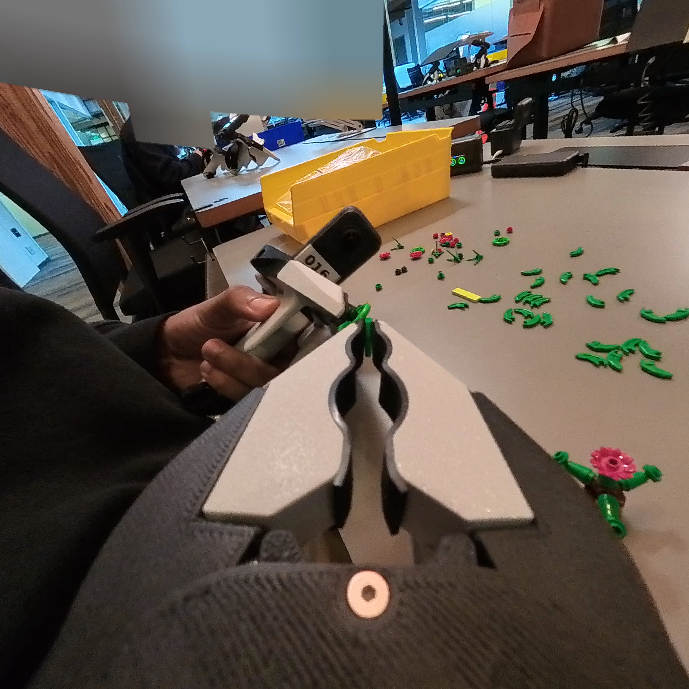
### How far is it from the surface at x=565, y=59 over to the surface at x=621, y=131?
About 41.5 inches.

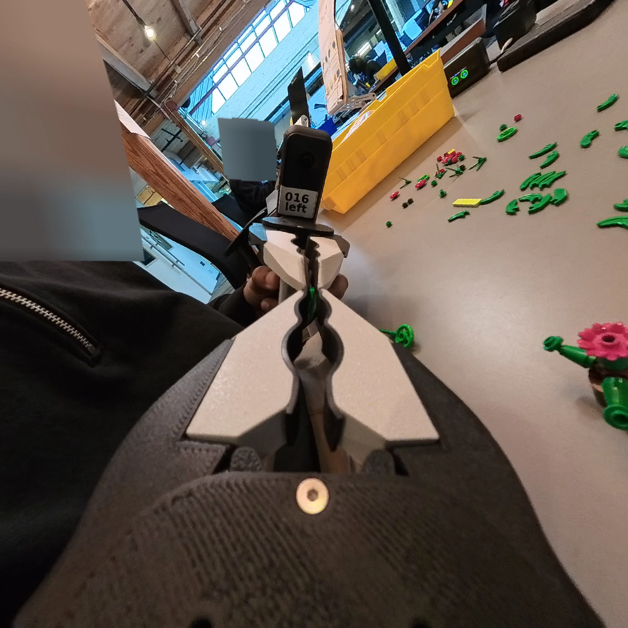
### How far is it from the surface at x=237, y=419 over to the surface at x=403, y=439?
About 1.6 inches.

